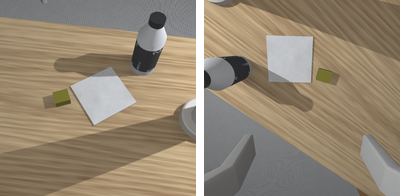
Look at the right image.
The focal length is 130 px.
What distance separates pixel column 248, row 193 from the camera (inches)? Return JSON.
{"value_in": 53.0}
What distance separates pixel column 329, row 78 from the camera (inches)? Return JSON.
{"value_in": 12.5}
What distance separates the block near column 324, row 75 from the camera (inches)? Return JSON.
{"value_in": 12.4}
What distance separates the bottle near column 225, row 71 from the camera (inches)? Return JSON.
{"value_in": 8.8}
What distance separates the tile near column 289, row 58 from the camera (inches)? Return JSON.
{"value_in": 12.5}
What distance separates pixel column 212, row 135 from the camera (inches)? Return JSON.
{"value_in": 44.2}
